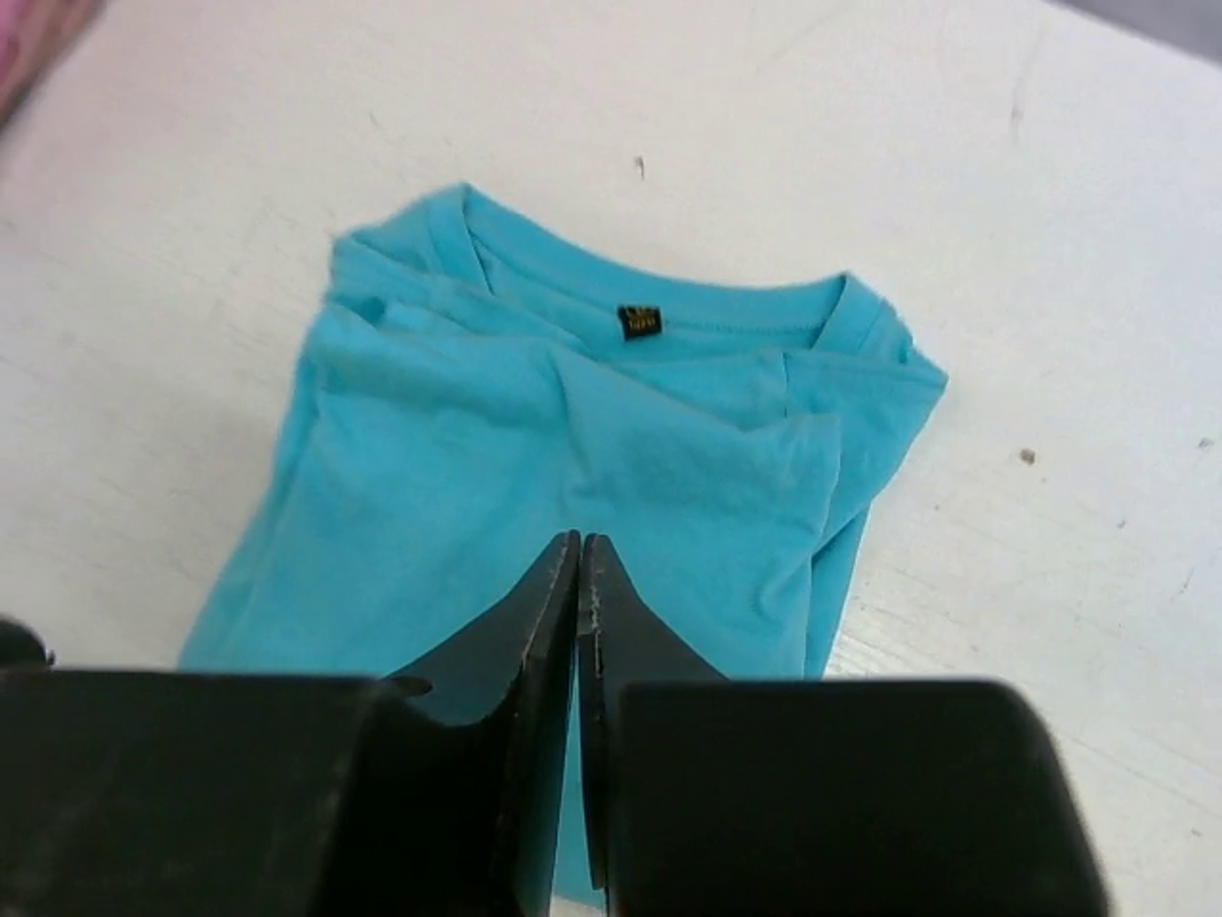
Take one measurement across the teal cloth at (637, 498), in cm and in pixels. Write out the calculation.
True span: about 22.2 cm
Opposite edges: (286, 418), (856, 548)
Span in the image = sqrt((856 - 286)^2 + (548 - 418)^2) = 585 px
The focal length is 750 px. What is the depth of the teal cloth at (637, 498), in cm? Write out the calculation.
Depth = focal length * true span / span in the image = 750 * 22.2 / 585 = 28.5 cm
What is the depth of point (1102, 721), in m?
0.279
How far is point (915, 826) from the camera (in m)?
0.031
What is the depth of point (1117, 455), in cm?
30.2
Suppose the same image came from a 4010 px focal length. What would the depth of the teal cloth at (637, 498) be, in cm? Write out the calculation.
Depth = focal length * true span / span in the image = 4010 * 22.2 / 585 = 152.2 cm
